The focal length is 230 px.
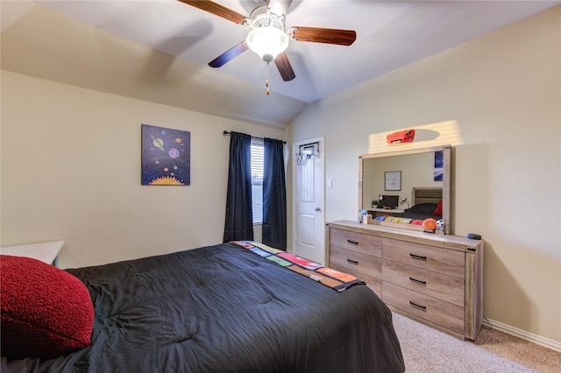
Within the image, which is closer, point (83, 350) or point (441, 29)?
point (83, 350)

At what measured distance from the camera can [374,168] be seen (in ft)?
9.61

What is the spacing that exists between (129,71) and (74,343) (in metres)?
2.54

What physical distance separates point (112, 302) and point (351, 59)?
285 centimetres

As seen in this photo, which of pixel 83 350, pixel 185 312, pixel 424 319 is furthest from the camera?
pixel 424 319

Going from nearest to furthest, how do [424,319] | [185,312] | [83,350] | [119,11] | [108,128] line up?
[83,350]
[185,312]
[119,11]
[424,319]
[108,128]

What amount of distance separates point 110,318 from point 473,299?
2.47 m

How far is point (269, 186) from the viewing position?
12.7 ft

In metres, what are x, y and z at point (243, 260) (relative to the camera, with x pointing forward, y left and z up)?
(1.84, 0.30, -0.59)

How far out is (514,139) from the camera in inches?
78.4

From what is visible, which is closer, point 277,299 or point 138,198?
point 277,299

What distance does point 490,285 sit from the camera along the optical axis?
6.86 ft

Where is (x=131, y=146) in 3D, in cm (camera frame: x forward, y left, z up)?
(272, 177, 47)

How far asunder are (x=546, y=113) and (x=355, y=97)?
1834 mm

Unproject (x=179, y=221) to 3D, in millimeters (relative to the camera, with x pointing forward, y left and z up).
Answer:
(3074, 1352, -474)

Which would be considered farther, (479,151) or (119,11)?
(479,151)

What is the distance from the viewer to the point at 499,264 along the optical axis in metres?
2.04

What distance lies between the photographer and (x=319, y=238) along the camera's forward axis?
369 centimetres

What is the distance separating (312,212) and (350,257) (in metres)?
1.23

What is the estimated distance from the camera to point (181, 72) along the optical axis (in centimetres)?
262

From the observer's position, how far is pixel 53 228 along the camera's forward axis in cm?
231

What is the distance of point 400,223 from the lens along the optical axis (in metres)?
2.63

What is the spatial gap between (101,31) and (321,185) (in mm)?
3048
